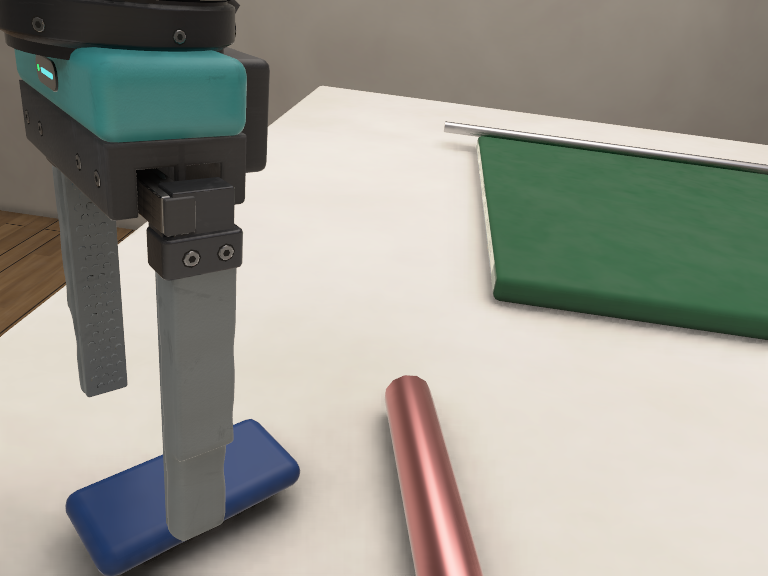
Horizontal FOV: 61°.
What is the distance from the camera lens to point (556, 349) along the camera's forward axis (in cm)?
44.9

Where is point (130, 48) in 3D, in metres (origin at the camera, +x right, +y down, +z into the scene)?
(-0.062, -0.059, 0.159)

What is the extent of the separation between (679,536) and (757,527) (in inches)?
1.75

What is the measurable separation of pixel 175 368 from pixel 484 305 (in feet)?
1.136

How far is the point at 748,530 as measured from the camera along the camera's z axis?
31.2 centimetres

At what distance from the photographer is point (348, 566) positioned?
26.8cm

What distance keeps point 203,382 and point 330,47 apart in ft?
6.641

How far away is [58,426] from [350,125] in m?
0.759

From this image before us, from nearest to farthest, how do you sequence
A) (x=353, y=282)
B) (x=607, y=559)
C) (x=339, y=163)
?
1. (x=607, y=559)
2. (x=353, y=282)
3. (x=339, y=163)

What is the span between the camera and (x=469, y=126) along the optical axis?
3.079ft

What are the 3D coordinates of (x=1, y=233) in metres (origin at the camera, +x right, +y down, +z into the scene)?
(-1.321, -0.188, 2.236)

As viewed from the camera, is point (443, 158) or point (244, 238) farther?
point (443, 158)

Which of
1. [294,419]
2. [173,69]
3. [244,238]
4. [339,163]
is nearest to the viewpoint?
[173,69]

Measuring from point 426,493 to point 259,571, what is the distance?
0.075m

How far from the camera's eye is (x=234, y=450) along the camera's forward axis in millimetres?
289

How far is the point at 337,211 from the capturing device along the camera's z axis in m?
0.649

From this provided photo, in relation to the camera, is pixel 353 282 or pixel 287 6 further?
pixel 287 6

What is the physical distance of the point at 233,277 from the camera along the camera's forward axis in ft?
0.579

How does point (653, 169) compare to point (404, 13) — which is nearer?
point (653, 169)

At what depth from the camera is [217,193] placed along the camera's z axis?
0.164m

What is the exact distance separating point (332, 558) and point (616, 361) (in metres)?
0.258

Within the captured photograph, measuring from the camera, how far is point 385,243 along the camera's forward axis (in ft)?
1.927

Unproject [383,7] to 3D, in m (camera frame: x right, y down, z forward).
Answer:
(-0.002, -0.858, 1.980)
